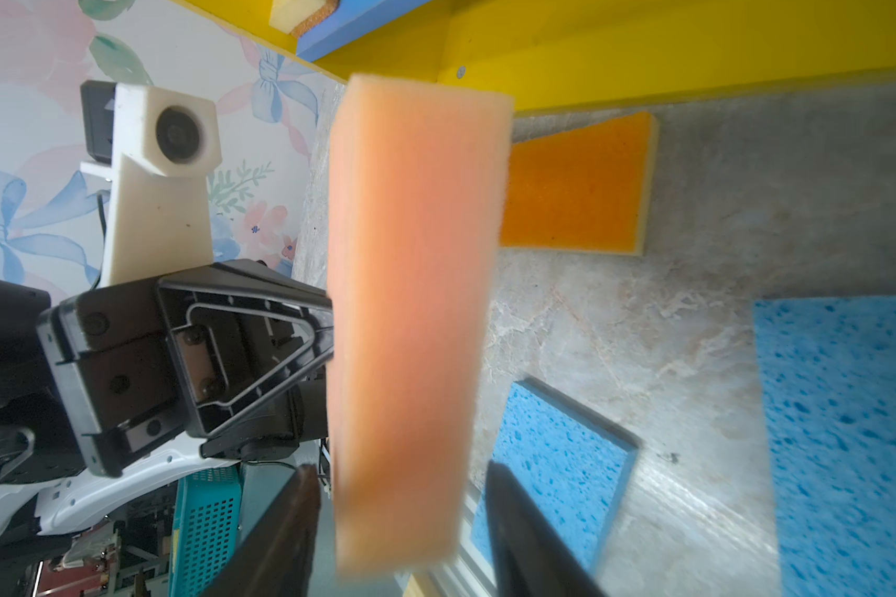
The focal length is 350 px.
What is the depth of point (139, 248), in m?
0.153
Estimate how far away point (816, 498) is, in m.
0.135
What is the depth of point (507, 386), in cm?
26.1
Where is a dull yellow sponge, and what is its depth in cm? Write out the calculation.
Pixel: (579, 174)
Edge pixels: (574, 250), (582, 128)
Size in the image = √((582 − 574)² + (250 − 128)²) = 122 px
Physical size ≈ 6.9 cm
Depth = focal length × physical size ÷ size in the image = 350 × 6.9 ÷ 122 = 19.8 cm
